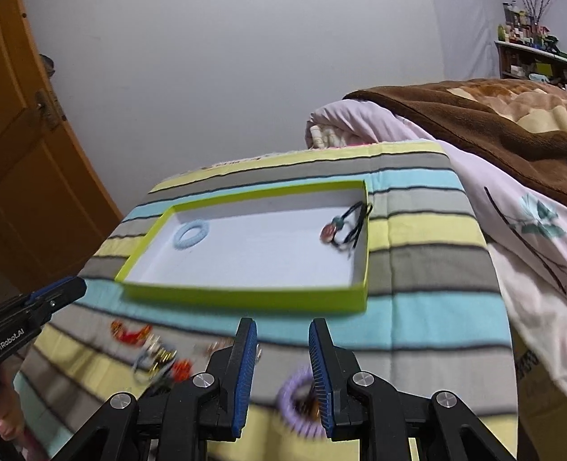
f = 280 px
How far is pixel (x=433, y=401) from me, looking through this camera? 0.060 meters.
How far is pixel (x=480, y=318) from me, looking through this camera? 0.166 meters.
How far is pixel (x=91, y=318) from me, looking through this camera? 0.294 meters.
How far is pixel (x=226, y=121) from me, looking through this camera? 1.301 meters.
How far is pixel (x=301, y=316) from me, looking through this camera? 0.223 meters.
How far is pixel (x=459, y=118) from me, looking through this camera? 0.495 meters.
